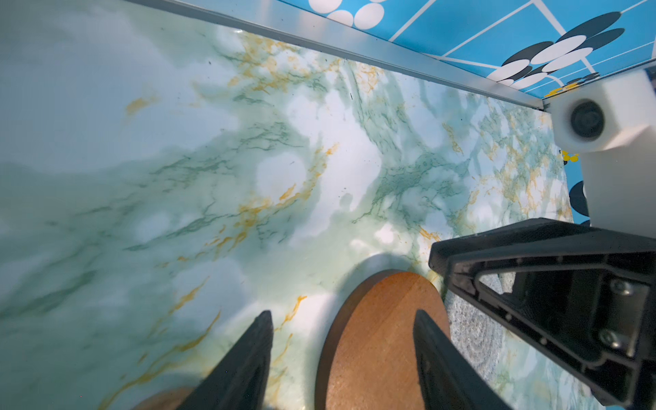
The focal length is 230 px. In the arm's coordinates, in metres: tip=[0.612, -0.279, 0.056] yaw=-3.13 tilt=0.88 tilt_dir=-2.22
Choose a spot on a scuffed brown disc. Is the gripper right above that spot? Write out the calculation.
Scuffed brown disc: at (367, 376)
Spot straight below the gripper: (300, 304)
Gap right in the image ≈ 0.040 m
Gap up in the image ≈ -0.040 m
Image right, in the arm's axes = (cos(yaw), sin(yaw)) = (cos(-3.13), sin(-3.13)) = (-1.000, -0.012)
Image up, in the arm's axes = (-sin(yaw), cos(yaw)) = (0.012, -1.000)
Move = gap right · image right + gap up · image up = 0.040 · (-1.000, -0.012) + (-0.040) · (0.012, -1.000) = (-0.040, 0.040) m
Target = tip + move = (0.612, -0.279) + (-0.040, 0.040) = (0.572, -0.239) m
Length of the move = √((-0.040)² + 0.040²) = 0.057 m
Lined up (within 0.02 m)? 0.057 ≥ 0.02, so no
